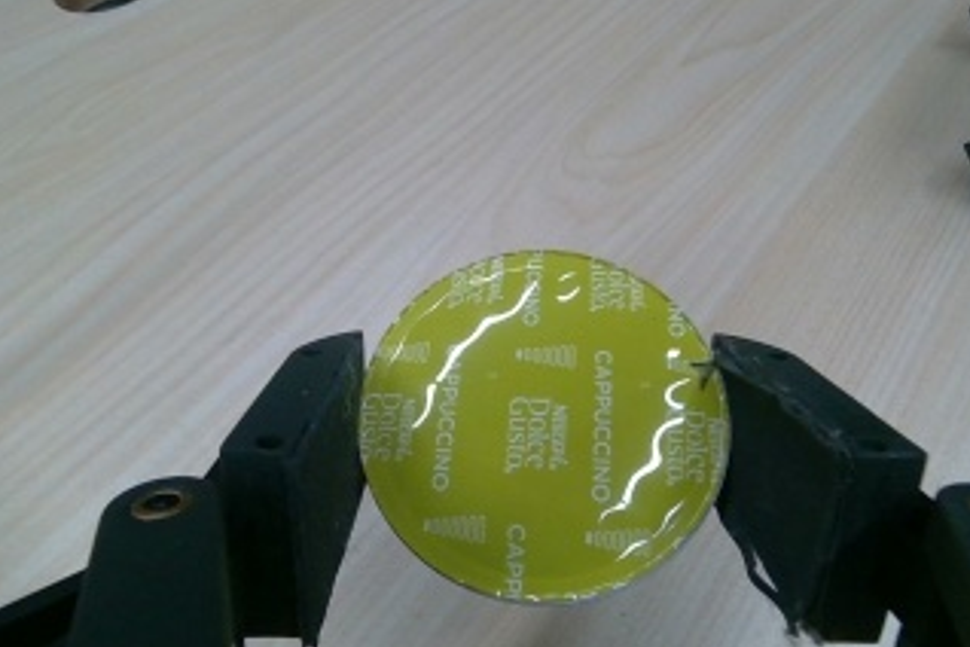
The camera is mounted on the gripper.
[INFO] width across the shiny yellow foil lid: 5 cm
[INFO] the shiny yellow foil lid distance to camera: 8 cm
